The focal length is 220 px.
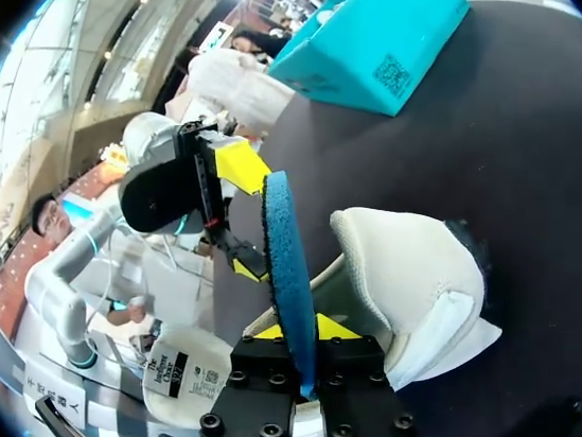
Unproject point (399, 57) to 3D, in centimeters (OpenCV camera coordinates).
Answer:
(12.2, -19.5, 19.2)

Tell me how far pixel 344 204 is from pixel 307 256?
0.277ft

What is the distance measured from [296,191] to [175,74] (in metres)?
7.520

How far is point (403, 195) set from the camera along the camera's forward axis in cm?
19.5

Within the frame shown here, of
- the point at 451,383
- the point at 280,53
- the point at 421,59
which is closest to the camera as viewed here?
the point at 451,383

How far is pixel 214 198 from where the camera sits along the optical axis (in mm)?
216

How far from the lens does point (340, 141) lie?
32.9 centimetres

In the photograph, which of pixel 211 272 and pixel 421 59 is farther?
pixel 211 272

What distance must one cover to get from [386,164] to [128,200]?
26.6 centimetres

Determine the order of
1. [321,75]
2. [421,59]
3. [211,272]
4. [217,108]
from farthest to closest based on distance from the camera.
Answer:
[217,108] > [211,272] > [321,75] > [421,59]

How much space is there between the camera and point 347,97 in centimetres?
29.2

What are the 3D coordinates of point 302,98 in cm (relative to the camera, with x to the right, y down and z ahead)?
(2.9, -36.2, 60.2)

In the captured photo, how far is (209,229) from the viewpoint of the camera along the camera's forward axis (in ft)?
0.747

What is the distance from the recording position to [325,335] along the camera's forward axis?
86 millimetres

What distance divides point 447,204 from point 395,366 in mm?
140

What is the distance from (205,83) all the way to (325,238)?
1345mm

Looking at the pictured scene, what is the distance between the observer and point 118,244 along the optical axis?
0.775 meters

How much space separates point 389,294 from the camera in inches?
2.73

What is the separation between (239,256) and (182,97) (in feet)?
25.172

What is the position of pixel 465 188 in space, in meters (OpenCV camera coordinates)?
(0.139, -0.027, 0.138)

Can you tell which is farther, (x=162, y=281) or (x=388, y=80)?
(x=162, y=281)

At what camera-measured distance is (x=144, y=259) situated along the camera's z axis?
2.672 feet

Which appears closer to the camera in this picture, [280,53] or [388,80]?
[388,80]
